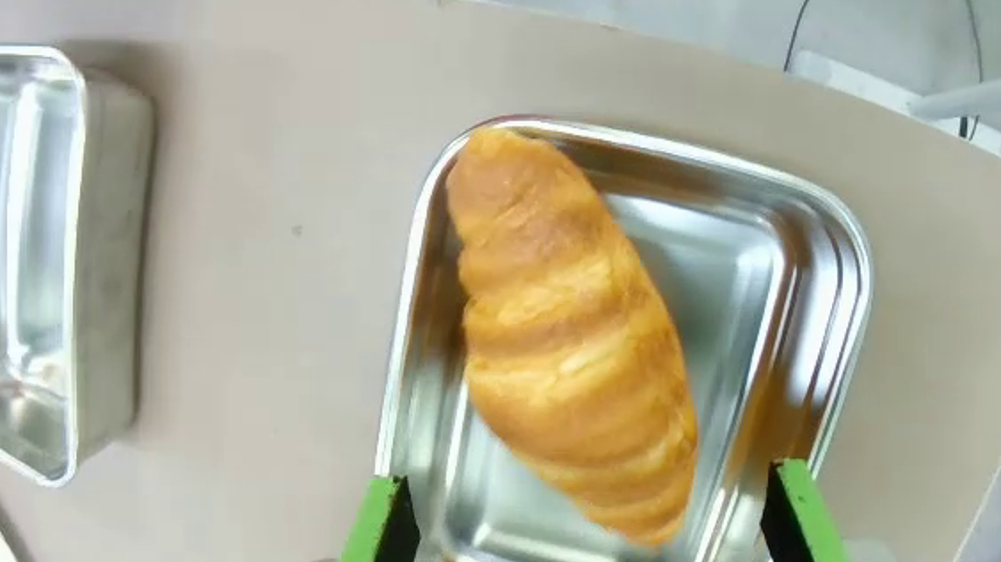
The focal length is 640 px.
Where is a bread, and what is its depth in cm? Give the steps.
Pixel: (576, 367)
Edge pixels: (469, 358), (667, 316)
Size in pixels = sqrt((667 - 469)^2 + (358 - 316)^2) = 202 px
True size ≈ 5.2 cm
Distance = focal length * true size / size in pixels = 640 * 5.2 / 202 = 16.5 cm
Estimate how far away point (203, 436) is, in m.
0.254
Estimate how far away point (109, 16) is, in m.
0.220
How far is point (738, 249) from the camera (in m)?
0.212
